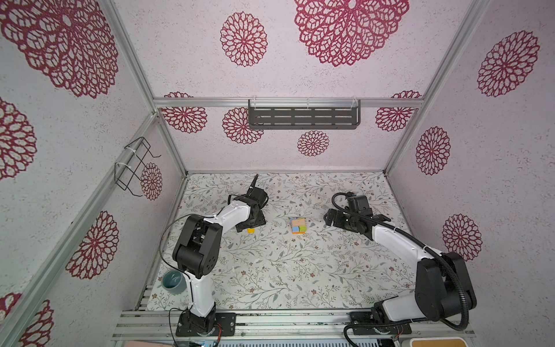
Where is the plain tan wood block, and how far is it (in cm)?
(300, 222), 96.9 cm
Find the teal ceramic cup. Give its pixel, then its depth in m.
(173, 281), 0.839 m
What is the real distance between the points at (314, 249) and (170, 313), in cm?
58.6
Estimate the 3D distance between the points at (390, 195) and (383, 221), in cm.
58.5
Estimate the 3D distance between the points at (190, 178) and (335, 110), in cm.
84.3
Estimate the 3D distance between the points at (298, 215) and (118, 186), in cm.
72.7
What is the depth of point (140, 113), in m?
0.889
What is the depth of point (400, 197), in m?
1.176
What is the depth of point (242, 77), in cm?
88.5
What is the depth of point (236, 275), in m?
0.872
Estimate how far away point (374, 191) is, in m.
1.153
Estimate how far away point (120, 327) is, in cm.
76.7
